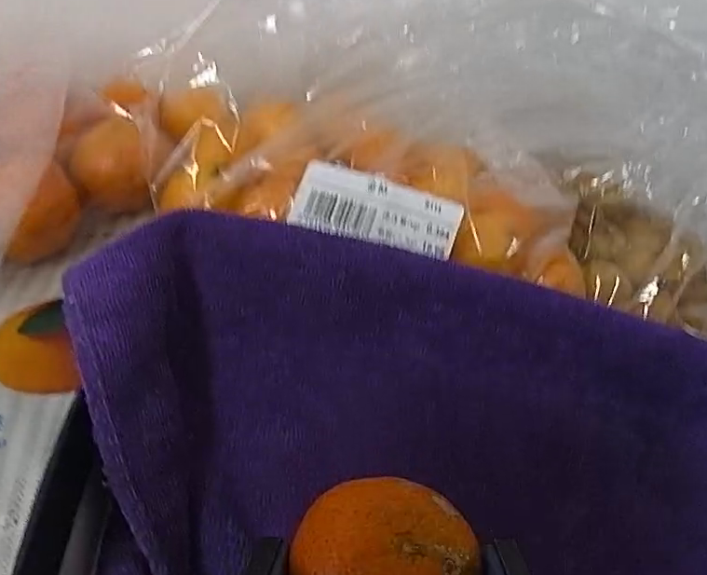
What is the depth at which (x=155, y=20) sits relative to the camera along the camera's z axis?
9.69 inches

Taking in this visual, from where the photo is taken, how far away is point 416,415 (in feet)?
0.544

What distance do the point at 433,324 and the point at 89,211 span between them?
13.6cm

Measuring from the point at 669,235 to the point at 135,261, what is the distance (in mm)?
206

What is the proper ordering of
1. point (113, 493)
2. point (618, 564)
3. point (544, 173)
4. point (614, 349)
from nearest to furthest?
point (113, 493) → point (618, 564) → point (614, 349) → point (544, 173)

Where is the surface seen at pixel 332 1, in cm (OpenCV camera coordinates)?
(-0.9, -10.8, 19.5)

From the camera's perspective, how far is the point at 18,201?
14.5cm

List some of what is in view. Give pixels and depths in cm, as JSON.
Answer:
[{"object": "orange", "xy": [384, 569], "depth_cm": 9.3}, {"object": "purple towel", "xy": [489, 414], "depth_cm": 17.1}]

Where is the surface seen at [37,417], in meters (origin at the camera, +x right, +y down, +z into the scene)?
(-0.093, 0.033, 0.147)

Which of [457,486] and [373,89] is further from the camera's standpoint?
[373,89]

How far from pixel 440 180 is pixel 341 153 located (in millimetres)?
37

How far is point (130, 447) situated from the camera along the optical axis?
11.6 cm

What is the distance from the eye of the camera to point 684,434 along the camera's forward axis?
7.13 inches

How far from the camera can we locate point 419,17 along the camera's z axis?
20.4cm

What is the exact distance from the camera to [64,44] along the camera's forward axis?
246 millimetres

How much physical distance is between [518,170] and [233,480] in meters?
0.161

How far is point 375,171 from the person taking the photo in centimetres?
20.3

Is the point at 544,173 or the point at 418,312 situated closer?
the point at 418,312
